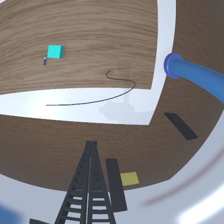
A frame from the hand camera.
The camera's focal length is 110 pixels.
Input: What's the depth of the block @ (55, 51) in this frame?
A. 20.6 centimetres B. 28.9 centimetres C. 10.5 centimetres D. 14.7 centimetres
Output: A.
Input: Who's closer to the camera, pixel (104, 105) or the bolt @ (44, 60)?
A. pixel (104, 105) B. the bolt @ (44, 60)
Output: B.
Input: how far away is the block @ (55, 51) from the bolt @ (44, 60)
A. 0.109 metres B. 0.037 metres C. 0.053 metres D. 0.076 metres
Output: C.
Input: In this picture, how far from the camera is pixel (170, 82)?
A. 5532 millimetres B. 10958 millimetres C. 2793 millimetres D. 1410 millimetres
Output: D.
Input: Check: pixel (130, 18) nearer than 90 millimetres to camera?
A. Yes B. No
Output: B.
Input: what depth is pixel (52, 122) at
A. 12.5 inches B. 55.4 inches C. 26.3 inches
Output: B.
